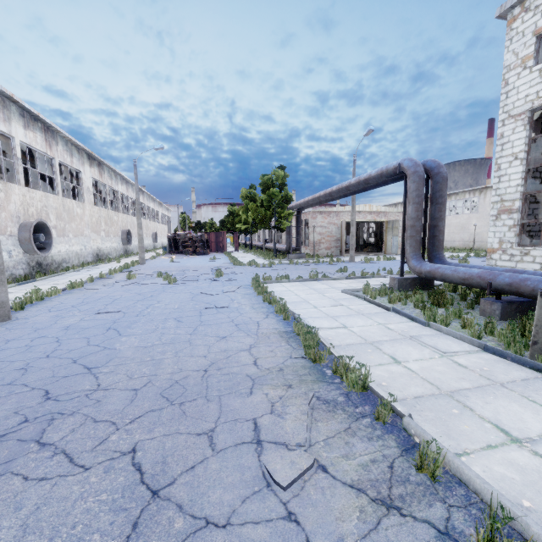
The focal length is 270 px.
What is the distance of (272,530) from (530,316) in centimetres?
769

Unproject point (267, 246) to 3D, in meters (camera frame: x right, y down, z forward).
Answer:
(-0.51, -3.36, 36.44)

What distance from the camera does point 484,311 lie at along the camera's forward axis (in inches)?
301

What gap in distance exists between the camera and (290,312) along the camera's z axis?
8.12 m

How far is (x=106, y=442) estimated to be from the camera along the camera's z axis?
10.3ft

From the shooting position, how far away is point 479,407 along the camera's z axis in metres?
3.68

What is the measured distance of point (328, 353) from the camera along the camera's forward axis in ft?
17.7

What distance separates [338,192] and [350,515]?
51.7 feet

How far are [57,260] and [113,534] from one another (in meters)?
21.6

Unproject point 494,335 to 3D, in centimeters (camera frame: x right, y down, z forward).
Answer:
(507, 147, 616)

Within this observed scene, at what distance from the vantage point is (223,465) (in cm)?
281

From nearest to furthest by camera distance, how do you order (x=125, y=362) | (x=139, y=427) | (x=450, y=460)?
(x=450, y=460)
(x=139, y=427)
(x=125, y=362)

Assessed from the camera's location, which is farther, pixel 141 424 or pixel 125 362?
pixel 125 362

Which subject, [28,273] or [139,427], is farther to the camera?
[28,273]

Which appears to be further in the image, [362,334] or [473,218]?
[473,218]

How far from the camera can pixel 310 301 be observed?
9680 mm

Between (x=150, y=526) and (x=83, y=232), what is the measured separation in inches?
1022

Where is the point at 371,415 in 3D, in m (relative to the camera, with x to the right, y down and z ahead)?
(1.32, 1.89, 3.55)

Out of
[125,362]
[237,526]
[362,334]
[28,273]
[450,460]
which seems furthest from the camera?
[28,273]

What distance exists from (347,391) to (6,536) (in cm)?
381

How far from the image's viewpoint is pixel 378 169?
480 inches

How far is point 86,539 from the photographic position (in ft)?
6.98

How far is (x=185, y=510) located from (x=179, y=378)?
2.34 m
